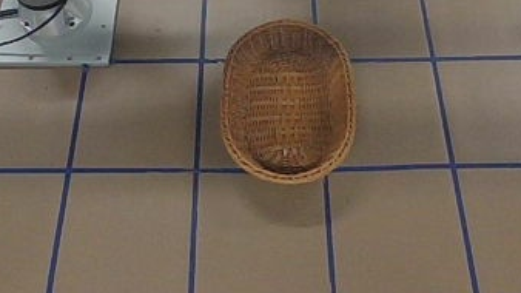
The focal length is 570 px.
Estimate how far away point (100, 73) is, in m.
1.168
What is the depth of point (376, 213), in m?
1.020
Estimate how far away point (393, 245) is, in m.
0.987
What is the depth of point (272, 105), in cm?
110.9
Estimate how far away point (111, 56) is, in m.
1.184
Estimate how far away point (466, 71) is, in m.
1.159
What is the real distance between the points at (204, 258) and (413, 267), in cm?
36.0
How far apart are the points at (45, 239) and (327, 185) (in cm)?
51.1
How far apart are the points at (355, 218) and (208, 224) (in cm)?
26.1
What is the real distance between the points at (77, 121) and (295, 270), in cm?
50.5
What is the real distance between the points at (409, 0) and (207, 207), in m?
0.633
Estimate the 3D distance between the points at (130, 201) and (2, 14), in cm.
51.6
